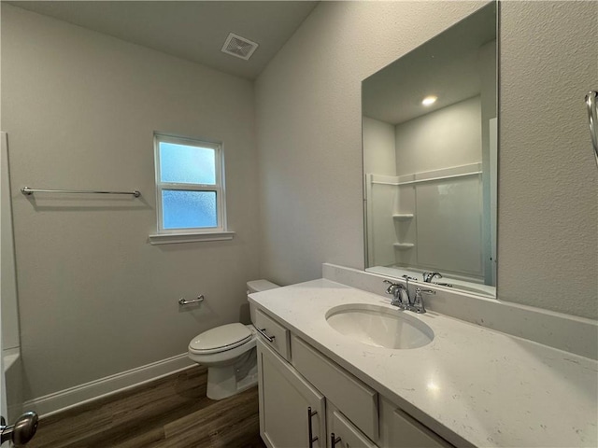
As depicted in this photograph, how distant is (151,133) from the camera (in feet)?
6.10

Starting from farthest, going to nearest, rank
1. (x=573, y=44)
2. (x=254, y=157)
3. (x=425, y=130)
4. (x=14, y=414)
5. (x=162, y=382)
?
(x=254, y=157) > (x=162, y=382) > (x=14, y=414) > (x=425, y=130) > (x=573, y=44)

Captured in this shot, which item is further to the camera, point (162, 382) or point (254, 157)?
point (254, 157)

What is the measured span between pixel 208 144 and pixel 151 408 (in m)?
2.11

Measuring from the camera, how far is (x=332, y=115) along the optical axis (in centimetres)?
145

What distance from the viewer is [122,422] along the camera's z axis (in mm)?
1455

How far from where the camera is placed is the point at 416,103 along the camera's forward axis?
3.64 feet

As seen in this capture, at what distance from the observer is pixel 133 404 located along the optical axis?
63.0 inches

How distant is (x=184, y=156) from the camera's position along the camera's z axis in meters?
2.09

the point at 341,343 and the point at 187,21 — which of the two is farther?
the point at 187,21

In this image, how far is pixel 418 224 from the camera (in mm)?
1130

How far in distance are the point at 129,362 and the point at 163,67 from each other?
239 centimetres

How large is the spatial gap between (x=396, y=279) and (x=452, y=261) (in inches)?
9.6

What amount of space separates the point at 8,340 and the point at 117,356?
598mm

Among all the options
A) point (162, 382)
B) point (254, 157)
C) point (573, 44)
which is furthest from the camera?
point (254, 157)

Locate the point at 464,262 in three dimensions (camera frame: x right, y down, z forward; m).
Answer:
(0.68, 0.16, 0.95)

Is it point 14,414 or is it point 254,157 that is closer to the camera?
point 14,414

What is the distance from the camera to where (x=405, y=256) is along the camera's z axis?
117cm

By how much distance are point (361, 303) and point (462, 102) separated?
3.13ft

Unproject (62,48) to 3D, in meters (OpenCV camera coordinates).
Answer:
(-1.63, -1.21, 1.57)

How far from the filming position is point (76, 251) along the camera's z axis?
5.29 feet

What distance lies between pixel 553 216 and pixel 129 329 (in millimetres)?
2500

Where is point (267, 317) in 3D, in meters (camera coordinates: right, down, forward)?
(-0.15, 0.44, 1.07)
